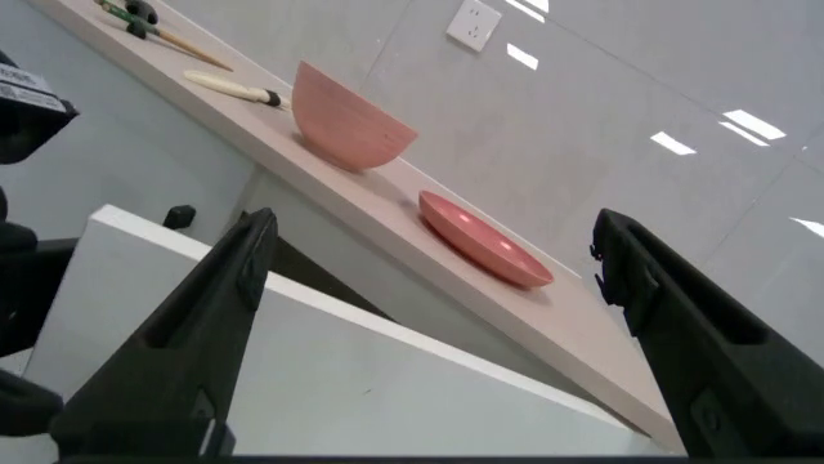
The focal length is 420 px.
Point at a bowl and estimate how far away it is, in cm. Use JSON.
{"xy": [355, 135], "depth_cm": 39.7}
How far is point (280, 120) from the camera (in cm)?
46.4
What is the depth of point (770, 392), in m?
0.06
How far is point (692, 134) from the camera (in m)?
0.75
